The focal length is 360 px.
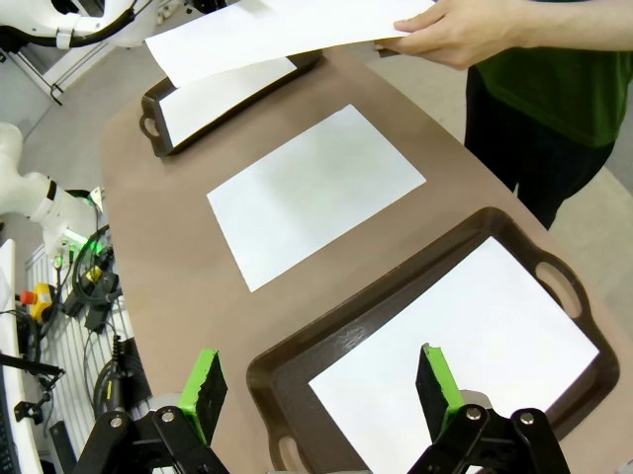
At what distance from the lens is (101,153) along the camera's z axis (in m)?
0.765

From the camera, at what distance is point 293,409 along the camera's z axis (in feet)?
1.336

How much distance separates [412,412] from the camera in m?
0.369

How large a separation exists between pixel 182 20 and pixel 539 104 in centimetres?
391.2

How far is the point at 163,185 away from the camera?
0.638 m

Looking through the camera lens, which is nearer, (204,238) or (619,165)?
(204,238)

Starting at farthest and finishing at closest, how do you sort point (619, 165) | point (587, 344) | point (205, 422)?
1. point (619, 165)
2. point (587, 344)
3. point (205, 422)

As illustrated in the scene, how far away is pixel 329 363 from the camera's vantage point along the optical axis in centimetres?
41.8

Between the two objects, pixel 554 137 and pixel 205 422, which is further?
pixel 554 137

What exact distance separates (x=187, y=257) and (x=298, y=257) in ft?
0.625

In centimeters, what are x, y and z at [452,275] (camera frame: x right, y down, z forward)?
(16.6, 3.2, 42.1)

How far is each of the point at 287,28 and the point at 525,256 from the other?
0.390m

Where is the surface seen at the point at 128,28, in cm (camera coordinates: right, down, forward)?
(-31.8, -37.1, 45.5)

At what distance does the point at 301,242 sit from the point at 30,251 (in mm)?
2874

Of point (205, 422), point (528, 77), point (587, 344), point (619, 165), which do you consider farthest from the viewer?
point (619, 165)

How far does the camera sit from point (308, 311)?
46.1 centimetres

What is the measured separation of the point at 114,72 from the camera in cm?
307.4

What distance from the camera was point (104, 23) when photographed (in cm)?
42.1

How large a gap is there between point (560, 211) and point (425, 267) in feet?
4.093

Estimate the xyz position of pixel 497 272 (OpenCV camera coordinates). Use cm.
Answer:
(22.3, 2.8, 40.5)

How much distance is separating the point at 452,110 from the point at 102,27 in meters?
1.620

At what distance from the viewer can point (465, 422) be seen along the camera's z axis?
9.3 cm
